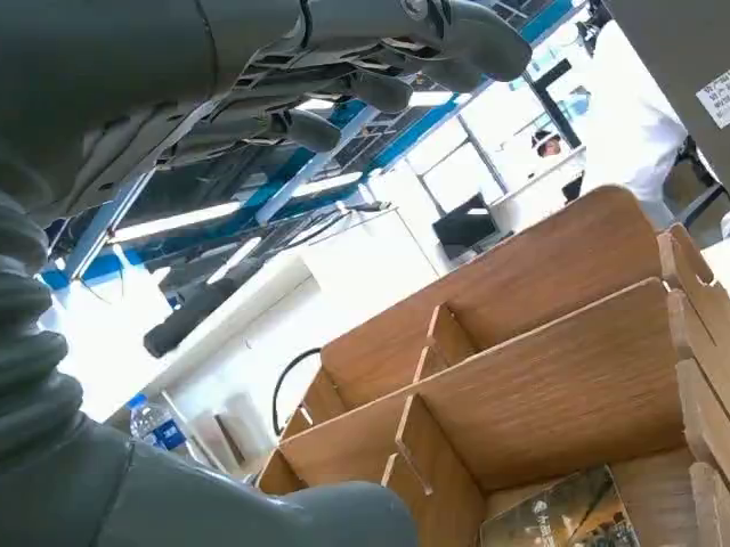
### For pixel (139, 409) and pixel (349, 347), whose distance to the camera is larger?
Pixel (139, 409).

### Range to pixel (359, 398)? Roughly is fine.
290mm.

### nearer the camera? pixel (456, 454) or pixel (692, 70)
Pixel (456, 454).

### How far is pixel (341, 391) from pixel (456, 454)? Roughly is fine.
106mm.

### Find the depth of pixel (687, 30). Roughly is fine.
271mm.

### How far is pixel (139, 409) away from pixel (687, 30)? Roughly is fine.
879mm.

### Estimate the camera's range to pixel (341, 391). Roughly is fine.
295mm.

